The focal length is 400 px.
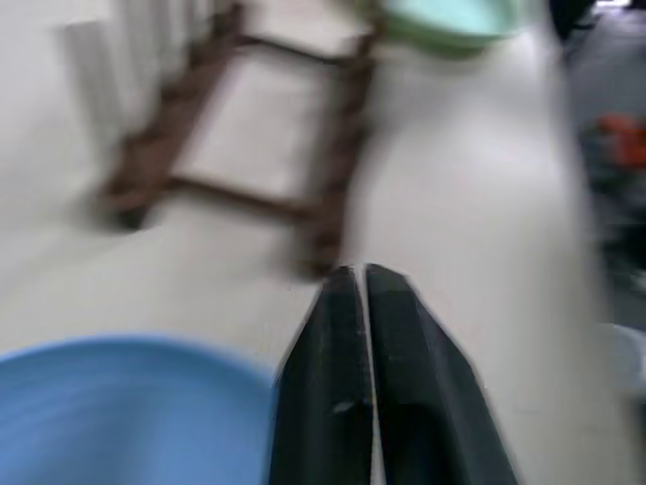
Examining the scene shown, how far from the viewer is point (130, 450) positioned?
5.56 inches

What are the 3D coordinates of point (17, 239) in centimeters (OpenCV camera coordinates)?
(-14.1, -0.3, 18.1)

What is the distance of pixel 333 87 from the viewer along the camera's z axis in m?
0.301

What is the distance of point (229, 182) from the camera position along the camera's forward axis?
0.742 feet

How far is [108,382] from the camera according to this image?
5.87 inches

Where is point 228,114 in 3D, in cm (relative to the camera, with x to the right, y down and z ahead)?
(-6.3, -8.7, 26.1)

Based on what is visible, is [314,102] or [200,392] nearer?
[200,392]

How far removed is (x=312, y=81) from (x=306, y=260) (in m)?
0.161

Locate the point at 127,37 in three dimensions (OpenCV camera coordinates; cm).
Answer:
(-14.0, -14.9, 28.0)

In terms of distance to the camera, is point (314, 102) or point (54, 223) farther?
point (314, 102)

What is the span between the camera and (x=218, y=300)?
0.185 meters

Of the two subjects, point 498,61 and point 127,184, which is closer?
point 127,184

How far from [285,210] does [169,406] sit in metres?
0.115

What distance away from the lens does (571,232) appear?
0.273 meters

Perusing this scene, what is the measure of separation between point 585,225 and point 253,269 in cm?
23.8

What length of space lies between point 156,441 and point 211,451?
0.066 feet

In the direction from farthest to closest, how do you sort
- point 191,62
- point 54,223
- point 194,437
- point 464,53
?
point 464,53, point 191,62, point 54,223, point 194,437

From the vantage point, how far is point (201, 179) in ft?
0.726

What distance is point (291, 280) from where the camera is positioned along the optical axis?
0.200m

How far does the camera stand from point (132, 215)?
0.645ft

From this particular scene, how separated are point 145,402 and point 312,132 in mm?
189

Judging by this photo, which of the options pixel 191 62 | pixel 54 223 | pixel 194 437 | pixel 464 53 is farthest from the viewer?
pixel 464 53
